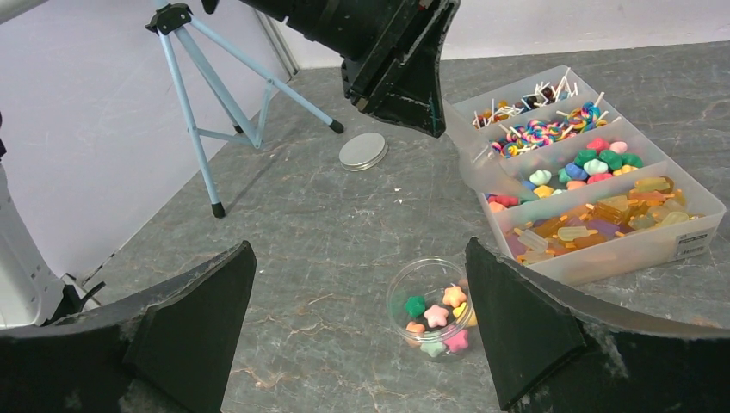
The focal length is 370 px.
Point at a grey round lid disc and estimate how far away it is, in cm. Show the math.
Position in the image: (363, 151)
Edges: (342, 162), (385, 141)
Apparent span = sqrt((385 - 342)^2 + (162 - 141)^2) = 48 px
Real span ≈ 8.0 cm
Distance from the camera = focal length * real span / apparent span = 370 * 8.0 / 48 = 61.7 cm
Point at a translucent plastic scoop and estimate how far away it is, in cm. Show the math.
Position in the image: (485, 176)
Edges: (461, 174), (491, 148)
Apparent span = sqrt((491 - 461)^2 + (174 - 148)^2) = 40 px
Real span ≈ 3.9 cm
Distance from the camera = focal length * real span / apparent span = 370 * 3.9 / 40 = 36.1 cm
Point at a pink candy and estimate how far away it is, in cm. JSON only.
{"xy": [596, 178], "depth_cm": 38.6}
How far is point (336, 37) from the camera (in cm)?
24.9
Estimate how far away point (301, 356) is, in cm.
41.5
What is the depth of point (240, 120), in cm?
68.9
